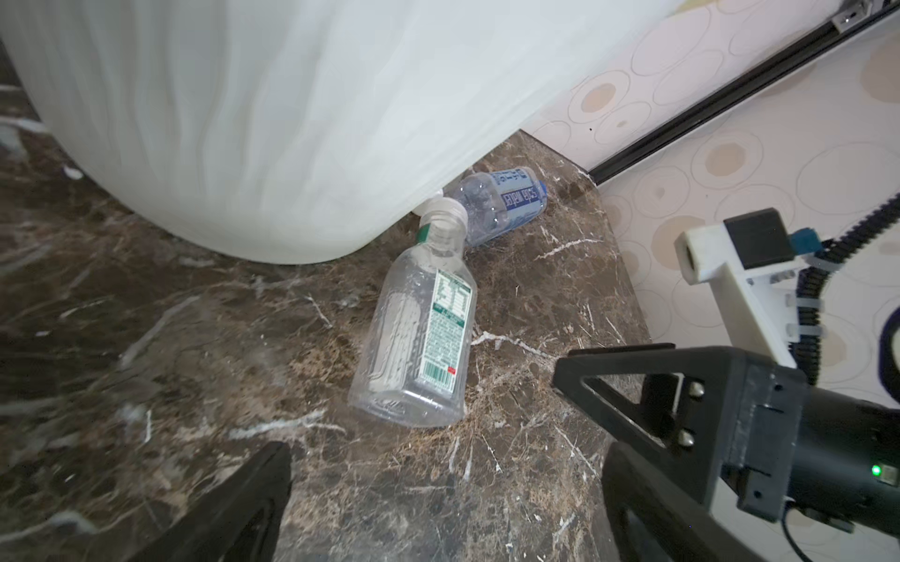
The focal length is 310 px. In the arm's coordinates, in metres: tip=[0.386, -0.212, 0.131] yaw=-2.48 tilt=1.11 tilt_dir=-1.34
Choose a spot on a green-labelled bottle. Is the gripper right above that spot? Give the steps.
Green-labelled bottle: at (414, 336)
Where the gripper would land: (303, 463)
Offset right in the picture ≈ 0.029 m
Offset up in the picture ≈ 0.058 m
Picture right, in the arm's axes = (cos(yaw), sin(yaw)) = (cos(-2.48), sin(-2.48)) = (-0.789, -0.614)
Picture up, in the arm's axes = (-sin(yaw), cos(yaw)) = (0.614, -0.789)
Move = offset right · picture right + offset up · picture up = 0.029 · (-0.789, -0.614) + 0.058 · (0.614, -0.789) = (0.013, -0.064) m
Target = tip + move = (0.386, -0.212) + (0.013, -0.064) = (0.399, -0.276) m
Length of the move = √(0.013² + (-0.064)²) = 0.065 m
Lined up (within 0.02 m)? 0.065 ≥ 0.02, so no
